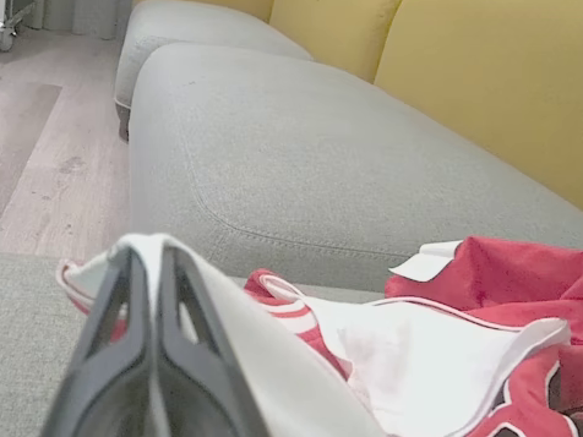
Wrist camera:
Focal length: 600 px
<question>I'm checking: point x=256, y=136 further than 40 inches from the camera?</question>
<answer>no</answer>
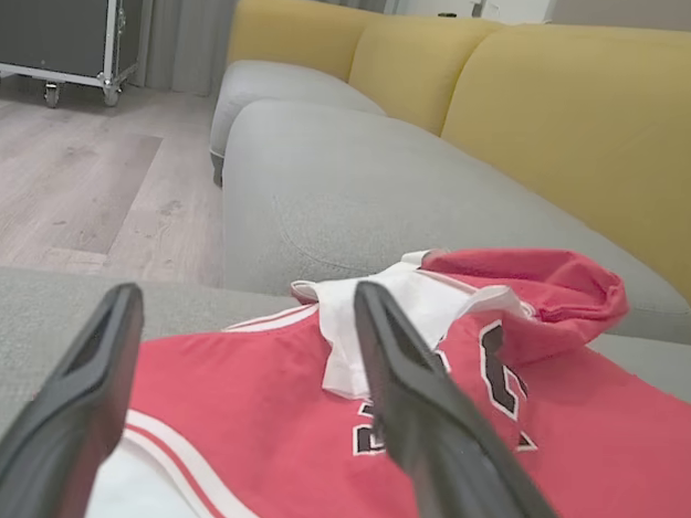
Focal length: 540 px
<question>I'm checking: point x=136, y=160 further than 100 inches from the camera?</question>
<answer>no</answer>
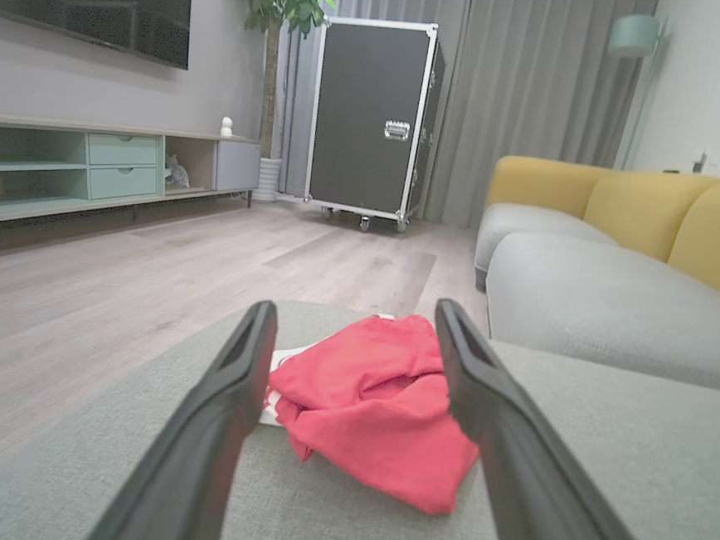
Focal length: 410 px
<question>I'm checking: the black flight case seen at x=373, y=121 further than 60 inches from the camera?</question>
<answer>yes</answer>
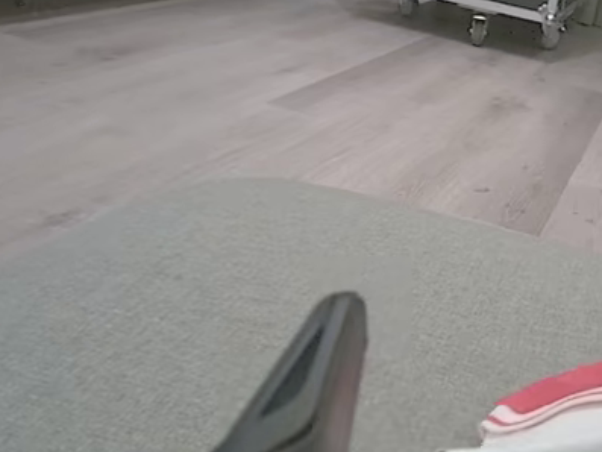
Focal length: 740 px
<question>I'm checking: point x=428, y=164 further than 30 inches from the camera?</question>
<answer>yes</answer>
